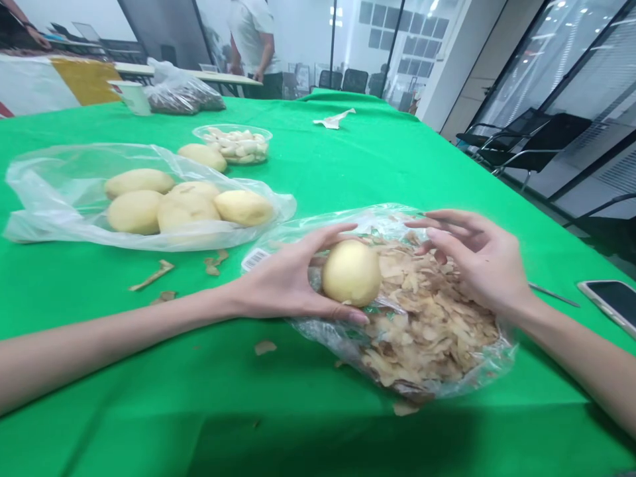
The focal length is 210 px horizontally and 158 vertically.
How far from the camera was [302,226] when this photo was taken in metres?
0.265

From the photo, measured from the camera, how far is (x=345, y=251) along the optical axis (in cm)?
18.6

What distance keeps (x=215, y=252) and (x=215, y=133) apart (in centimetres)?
36.2

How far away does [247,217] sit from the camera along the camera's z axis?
0.273 metres

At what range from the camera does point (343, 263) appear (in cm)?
17.4

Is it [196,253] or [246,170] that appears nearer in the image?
[196,253]

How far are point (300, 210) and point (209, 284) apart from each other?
0.183m

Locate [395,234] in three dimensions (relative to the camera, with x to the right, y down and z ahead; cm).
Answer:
(11.3, -0.8, 28.9)

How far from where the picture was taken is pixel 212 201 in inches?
11.05

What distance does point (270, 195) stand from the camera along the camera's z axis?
30.6cm

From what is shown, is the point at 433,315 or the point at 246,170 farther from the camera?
the point at 246,170

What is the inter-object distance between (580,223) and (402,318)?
179.8cm

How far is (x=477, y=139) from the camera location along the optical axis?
1.976m

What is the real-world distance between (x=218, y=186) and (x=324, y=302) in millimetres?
267

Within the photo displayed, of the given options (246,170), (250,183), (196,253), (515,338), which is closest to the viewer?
(515,338)

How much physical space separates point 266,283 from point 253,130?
482 mm

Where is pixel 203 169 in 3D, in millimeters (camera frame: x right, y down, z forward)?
(-160, -132, 331)

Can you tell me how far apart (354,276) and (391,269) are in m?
0.084

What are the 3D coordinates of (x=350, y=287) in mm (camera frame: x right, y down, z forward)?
(25, 51, 161)

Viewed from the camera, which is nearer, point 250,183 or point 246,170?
point 250,183

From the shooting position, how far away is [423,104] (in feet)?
11.717

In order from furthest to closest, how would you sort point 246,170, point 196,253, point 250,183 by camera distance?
point 246,170
point 250,183
point 196,253

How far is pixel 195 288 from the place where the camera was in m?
0.226
